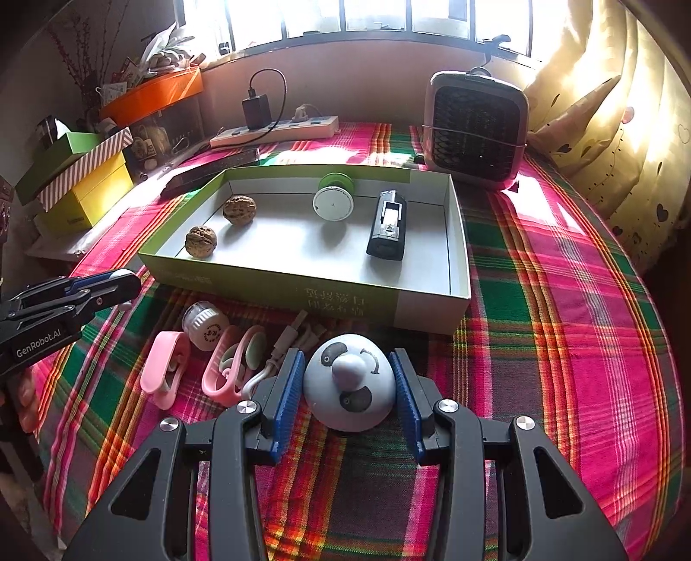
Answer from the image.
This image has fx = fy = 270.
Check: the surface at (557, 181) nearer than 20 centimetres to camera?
no
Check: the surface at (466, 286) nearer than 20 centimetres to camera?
yes
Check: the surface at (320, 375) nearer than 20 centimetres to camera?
yes
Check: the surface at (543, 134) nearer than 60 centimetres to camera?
yes
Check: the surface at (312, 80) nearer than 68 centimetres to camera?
yes
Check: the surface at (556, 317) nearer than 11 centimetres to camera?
no
